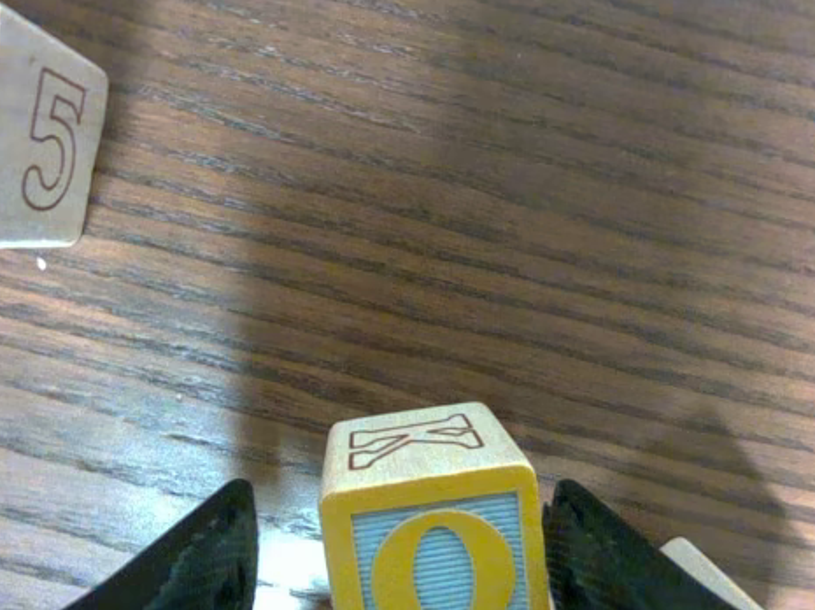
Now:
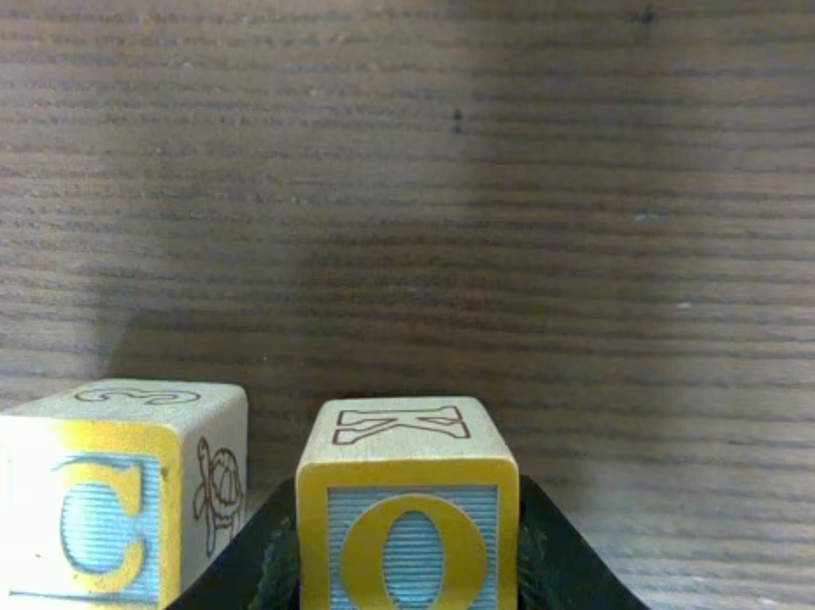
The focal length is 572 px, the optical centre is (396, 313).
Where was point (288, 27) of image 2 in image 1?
out of view
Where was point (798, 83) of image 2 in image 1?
out of view
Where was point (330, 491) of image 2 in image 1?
moved
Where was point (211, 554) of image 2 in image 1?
on the gripper
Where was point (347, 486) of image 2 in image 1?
moved
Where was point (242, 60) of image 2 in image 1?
out of view
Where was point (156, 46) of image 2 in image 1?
out of view
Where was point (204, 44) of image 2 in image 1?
out of view
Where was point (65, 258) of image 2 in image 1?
out of view
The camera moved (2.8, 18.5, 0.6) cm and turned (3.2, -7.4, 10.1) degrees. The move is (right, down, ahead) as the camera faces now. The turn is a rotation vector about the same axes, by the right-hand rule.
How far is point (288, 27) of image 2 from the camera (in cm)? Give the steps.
Same point in image 1: out of view, so can't triangulate
Estimated depth ≈ 10.4 cm
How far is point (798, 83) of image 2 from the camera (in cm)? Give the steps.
Same point in image 1: out of view, so can't triangulate
Estimated depth ≈ 10.0 cm
